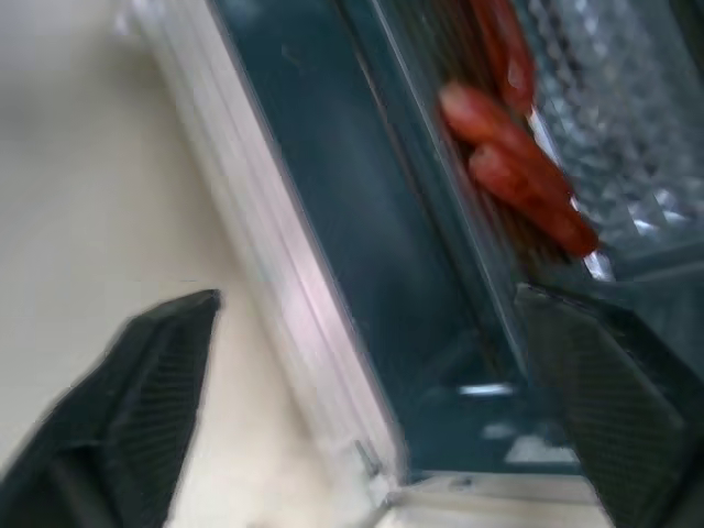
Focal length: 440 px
Which one is more in the foreground, the point at [619, 45] or the point at [609, 509]?
The point at [609, 509].
The point at [198, 393] — depth, in mm?
Roughly 85 mm.
I'm trying to figure out how much farther back the point at [209, 333] is than the point at [618, 441]. Any idea, in mm?
Roughly 23 mm.
Checking: how far is the point at [609, 509] from the point at [587, 304], in mm?
Roughly 35 mm.
Where along the depth axis is the point at [587, 304], counting from the camera, in mm?
Roughly 78 mm.
What is the distance between the camera and the point at [539, 319], in mm?
Roughly 90 mm.
